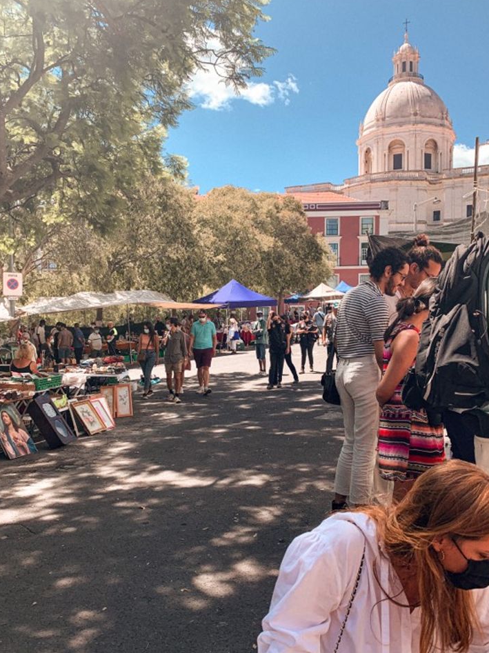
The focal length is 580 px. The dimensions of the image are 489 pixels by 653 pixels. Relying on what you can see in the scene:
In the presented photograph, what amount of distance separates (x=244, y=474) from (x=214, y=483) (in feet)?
1.43

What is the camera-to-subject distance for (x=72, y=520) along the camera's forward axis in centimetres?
486

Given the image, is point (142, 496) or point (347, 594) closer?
point (347, 594)

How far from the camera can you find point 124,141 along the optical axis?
38.5 feet

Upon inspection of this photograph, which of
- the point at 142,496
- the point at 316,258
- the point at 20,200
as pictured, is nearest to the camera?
the point at 142,496

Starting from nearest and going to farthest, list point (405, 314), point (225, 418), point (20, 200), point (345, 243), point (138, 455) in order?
point (405, 314) → point (138, 455) → point (225, 418) → point (20, 200) → point (345, 243)

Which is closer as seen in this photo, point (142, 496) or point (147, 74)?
point (142, 496)

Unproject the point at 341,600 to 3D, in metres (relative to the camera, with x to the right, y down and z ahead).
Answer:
(0.25, 0.70, 1.45)

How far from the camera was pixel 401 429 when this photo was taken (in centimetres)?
360

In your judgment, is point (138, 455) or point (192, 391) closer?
point (138, 455)

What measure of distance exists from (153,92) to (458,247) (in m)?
11.1

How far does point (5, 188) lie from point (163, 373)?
844 cm

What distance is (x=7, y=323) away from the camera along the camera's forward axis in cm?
2743

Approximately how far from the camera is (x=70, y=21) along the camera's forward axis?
8.81 metres

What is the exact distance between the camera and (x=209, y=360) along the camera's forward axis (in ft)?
40.6

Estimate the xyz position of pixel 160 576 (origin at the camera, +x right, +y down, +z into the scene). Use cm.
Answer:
(-55, 163, 372)

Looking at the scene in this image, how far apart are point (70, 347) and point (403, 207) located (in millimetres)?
65464

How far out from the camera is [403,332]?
350 centimetres

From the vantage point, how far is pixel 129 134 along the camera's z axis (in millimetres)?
11275

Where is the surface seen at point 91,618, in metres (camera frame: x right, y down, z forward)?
(-0.87, 1.65, 3.22)

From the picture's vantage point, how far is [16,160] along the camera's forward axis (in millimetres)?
12764

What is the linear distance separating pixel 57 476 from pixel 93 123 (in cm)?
751

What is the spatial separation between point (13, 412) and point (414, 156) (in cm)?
8042
